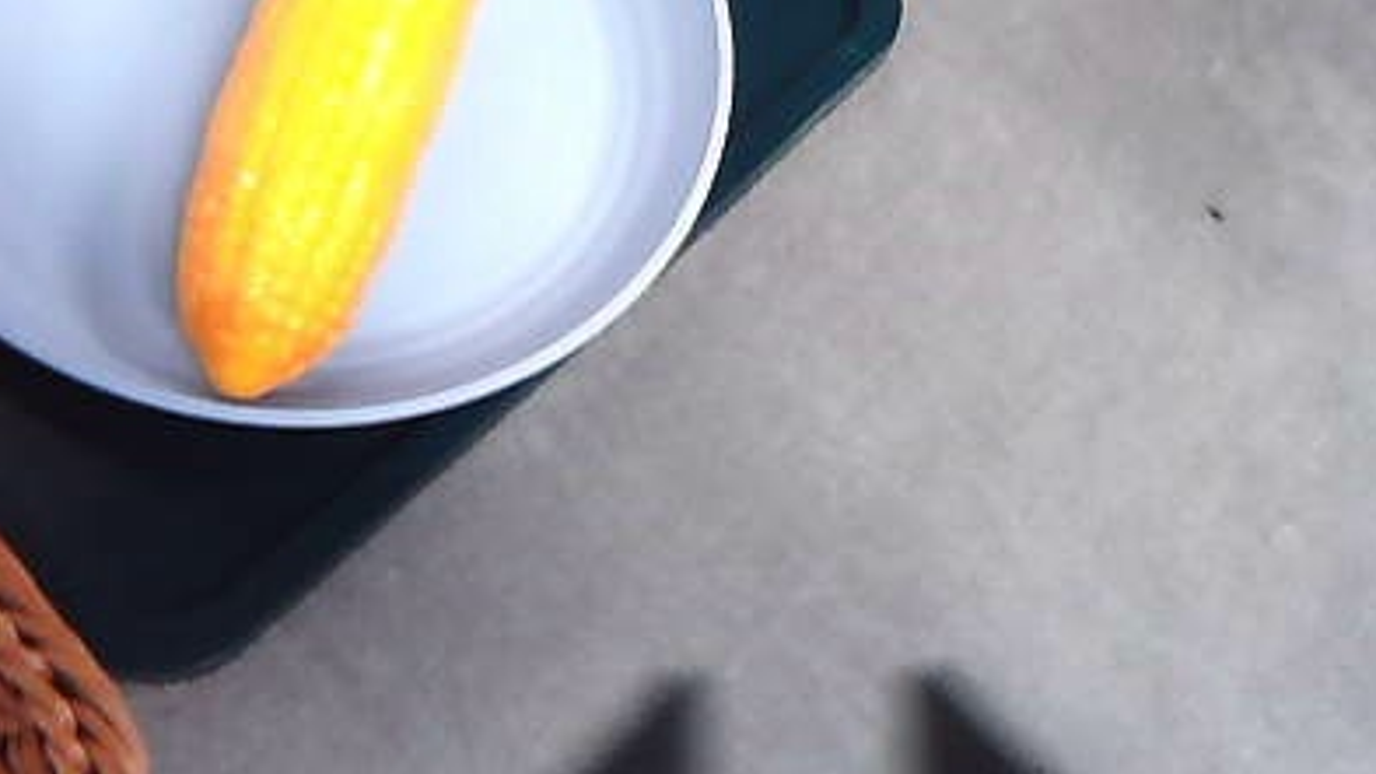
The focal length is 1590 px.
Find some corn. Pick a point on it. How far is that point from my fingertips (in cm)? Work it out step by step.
Where the fingertips would meet: at (819, 713), depth ≈ 12.3 cm
Corn: at (341, 75), depth ≈ 35.6 cm
Forward = object depth - fingertip depth = 35.6 - 12.3 = 23.3 cm
Right of the fingertips ≈ -10.5 cm
Down from the fingertips ≈ -8.7 cm
Total distance = sqrt(forward^2 + right^2 + down^2) = sqrt(23.3^2 + (-10.5)^2 + (-8.7)^2) = 27.0 cm
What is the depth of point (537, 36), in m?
0.417
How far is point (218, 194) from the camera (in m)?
0.344
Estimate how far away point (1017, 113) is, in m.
0.452
